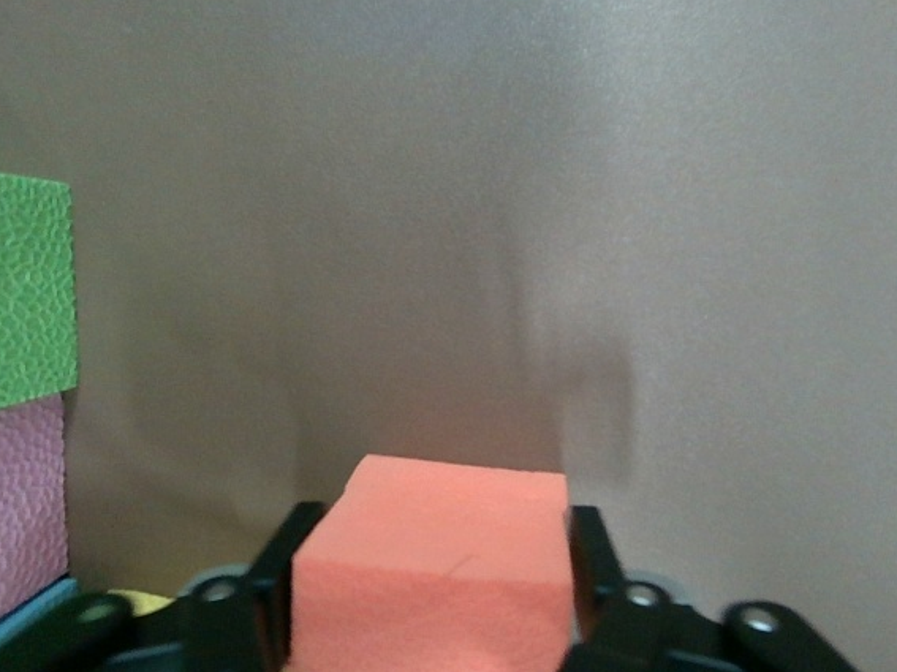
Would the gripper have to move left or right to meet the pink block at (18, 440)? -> Left
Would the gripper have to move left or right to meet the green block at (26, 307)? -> Left
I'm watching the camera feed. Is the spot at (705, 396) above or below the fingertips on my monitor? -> Above
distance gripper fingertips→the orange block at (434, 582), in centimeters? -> 4.6 centimeters
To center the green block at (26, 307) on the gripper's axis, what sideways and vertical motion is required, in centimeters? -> Left 11.4 centimeters / up 6.6 centimeters
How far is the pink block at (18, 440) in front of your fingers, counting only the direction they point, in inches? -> 0.4 inches
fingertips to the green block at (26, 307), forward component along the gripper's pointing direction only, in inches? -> 0.2 inches
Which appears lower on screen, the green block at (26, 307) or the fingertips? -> The fingertips
